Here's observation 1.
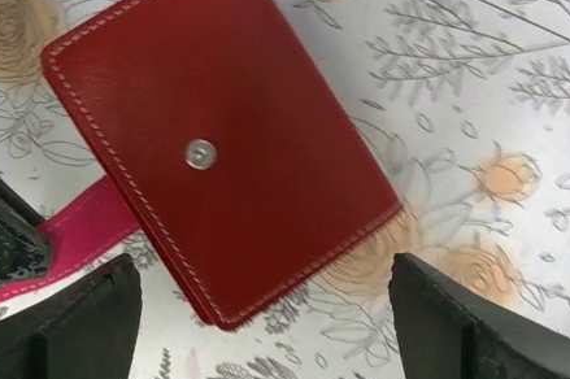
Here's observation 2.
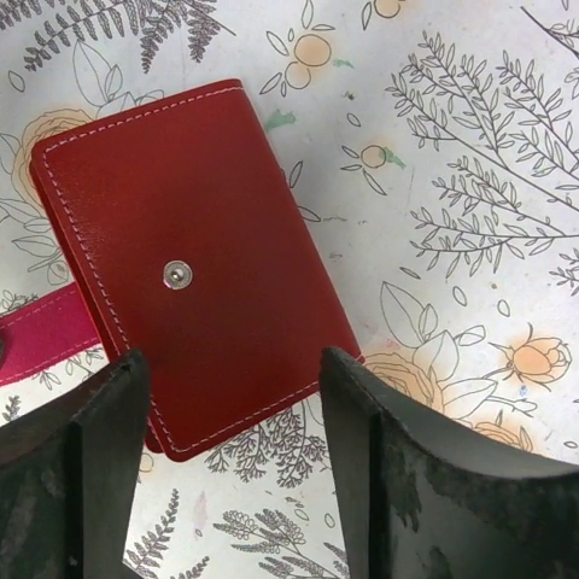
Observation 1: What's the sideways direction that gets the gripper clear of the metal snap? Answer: right
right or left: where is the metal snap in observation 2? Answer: left
